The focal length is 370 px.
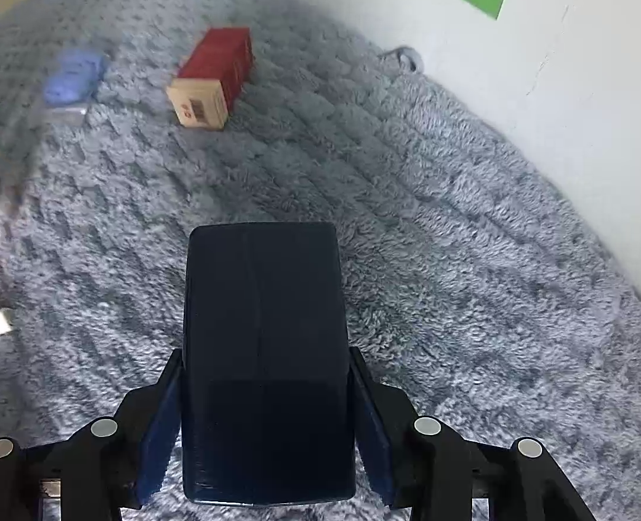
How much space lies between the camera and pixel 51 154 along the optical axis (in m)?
0.183

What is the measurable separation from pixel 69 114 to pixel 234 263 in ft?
0.660

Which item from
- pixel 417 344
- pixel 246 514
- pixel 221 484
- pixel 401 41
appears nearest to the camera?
pixel 221 484

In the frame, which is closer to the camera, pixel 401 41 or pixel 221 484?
pixel 221 484

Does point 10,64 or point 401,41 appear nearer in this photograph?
point 401,41

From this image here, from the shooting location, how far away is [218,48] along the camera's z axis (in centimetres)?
18.3

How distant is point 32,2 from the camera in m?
0.334

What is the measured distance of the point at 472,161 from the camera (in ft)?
0.624

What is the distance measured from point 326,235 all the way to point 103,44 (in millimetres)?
289

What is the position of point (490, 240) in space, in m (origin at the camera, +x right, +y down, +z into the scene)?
(0.085, -0.010, 0.166)

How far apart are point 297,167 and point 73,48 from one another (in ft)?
0.890

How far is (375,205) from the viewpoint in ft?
0.567

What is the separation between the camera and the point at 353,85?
0.695ft

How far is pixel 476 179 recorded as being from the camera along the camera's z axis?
18.5 cm

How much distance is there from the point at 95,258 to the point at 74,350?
0.155ft

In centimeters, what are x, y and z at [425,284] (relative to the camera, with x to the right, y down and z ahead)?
(4.7, 1.0, 15.8)

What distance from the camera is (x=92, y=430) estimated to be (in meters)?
0.063
